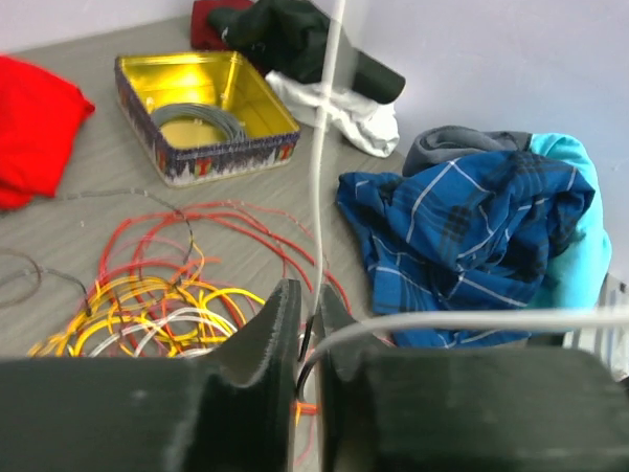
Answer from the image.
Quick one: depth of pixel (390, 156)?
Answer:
about 24.7 inches
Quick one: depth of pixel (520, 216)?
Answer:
about 16.9 inches
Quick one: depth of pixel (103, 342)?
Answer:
about 12.5 inches
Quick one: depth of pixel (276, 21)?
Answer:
about 19.4 inches
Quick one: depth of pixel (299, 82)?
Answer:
about 21.0 inches
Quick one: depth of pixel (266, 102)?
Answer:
about 21.5 inches
